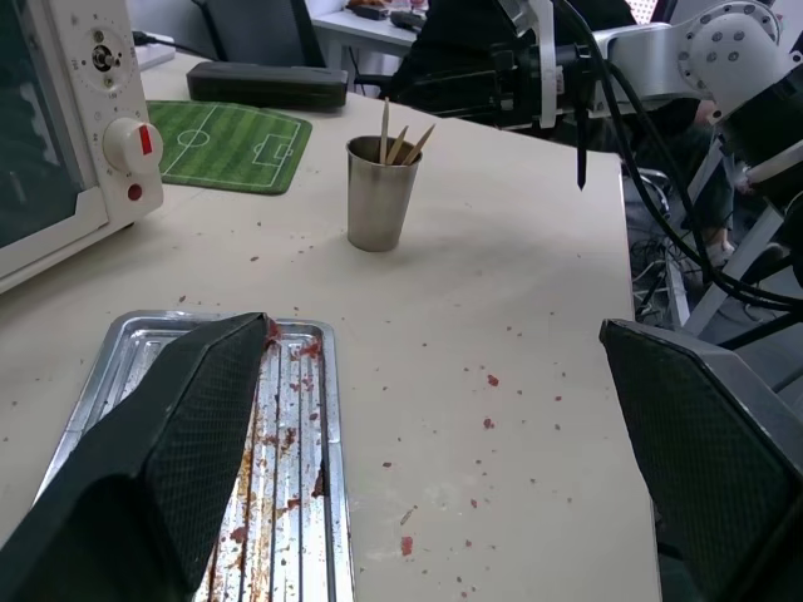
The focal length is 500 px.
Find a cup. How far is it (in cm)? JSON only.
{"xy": [380, 188], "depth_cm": 39.6}
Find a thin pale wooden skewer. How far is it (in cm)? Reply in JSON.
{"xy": [383, 143], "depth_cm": 40.9}
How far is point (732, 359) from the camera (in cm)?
7.4
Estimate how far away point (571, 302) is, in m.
0.406
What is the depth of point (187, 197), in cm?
46.0
